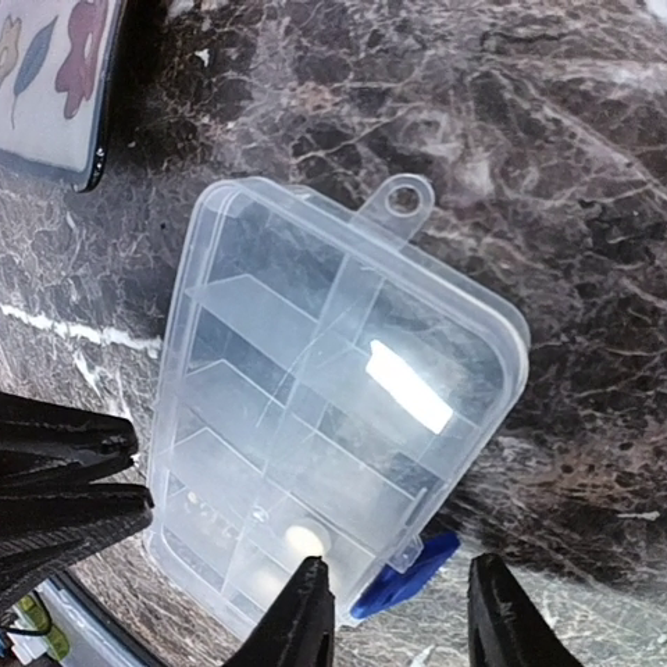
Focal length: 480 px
Check the wrist cam and decide if the hand goes up or down to aim at the pill box @ column 332, row 377.
Answer: Up
Which side would I find the pill box @ column 332, row 377 on relative to my fingers, left or right?
Answer: Left
How far off is the pill box @ column 332, row 377 from whoever took this picture? Roughly is fine.
Answer: Approximately 0.10 m
